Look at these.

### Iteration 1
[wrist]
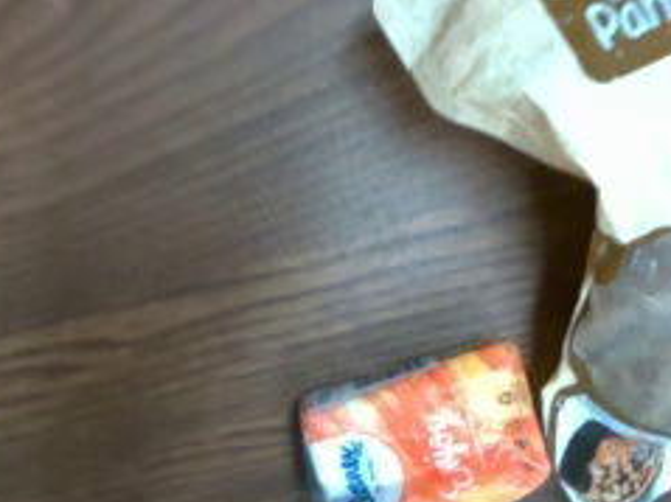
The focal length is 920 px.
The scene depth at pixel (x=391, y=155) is 326 mm.
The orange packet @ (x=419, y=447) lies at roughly 301 mm from the camera.

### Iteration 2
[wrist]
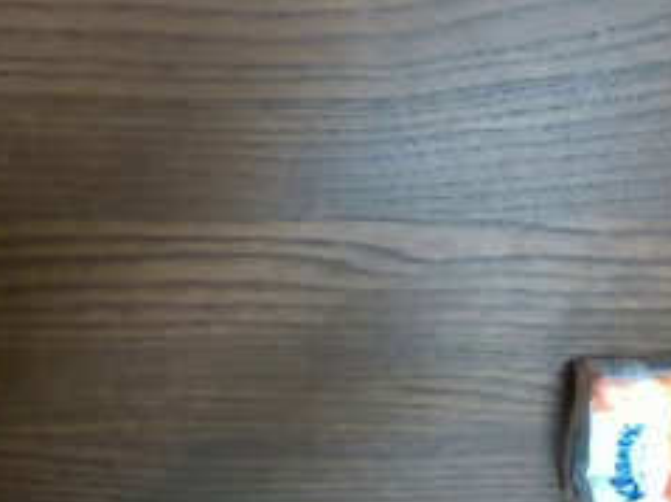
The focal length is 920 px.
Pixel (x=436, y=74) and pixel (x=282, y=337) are 101 mm apart.
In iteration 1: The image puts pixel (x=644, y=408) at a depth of 296 mm.
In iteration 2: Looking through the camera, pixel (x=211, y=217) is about 302 mm away.
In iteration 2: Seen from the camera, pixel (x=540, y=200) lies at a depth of 304 mm.
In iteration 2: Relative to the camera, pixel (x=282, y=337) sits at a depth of 305 mm.
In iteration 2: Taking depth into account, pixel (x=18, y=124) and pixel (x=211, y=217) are 68 mm apart.
